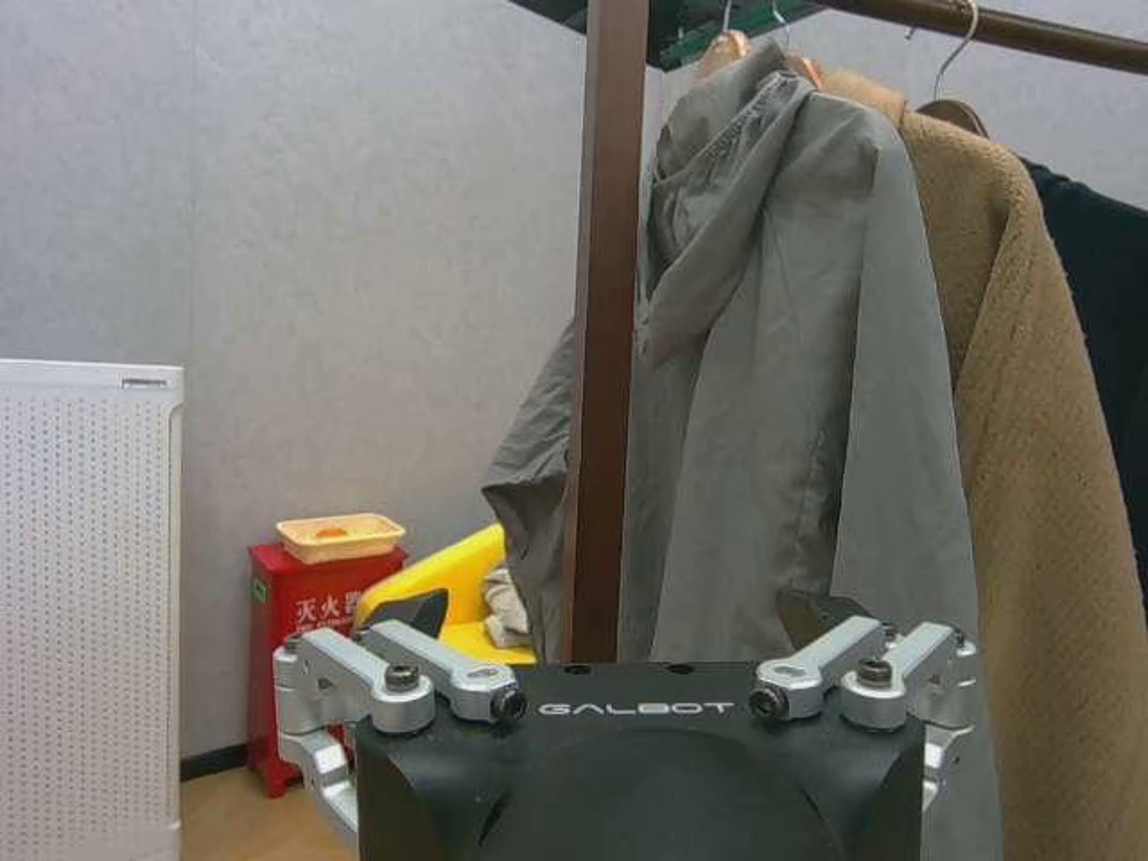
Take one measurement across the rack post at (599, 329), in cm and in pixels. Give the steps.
Physical span ≈ 4.0 cm
Edge pixels: (577, 329), (632, 331)
Apparent span = √((632 − 577)² + (331 − 329)²) = 55 px
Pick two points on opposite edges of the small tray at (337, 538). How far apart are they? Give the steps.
Physical span ≈ 29.6 cm
Edge pixels: (283, 544), (405, 532)
Apparent span = √((405 − 283)² + (544 − 532)²) = 123 px
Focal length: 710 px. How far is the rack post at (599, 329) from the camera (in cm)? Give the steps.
Depth = focal length × physical span ÷ apparent span = 710 × 4.0 ÷ 55 = 51.6 cm
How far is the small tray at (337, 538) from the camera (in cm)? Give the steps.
Depth = focal length × physical span ÷ apparent span = 710 × 29.6 ÷ 123 = 170.9 cm
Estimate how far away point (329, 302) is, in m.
1.899
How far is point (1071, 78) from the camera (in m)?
1.581
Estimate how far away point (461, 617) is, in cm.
179.2
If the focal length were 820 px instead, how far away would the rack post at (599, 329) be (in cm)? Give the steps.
Depth = focal length × physical span ÷ apparent span = 820 × 4.0 ÷ 55 = 59.6 cm
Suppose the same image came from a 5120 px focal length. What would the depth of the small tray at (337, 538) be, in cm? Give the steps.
Depth = focal length × physical span ÷ apparent span = 5120 × 29.6 ÷ 123 = 1232.1 cm
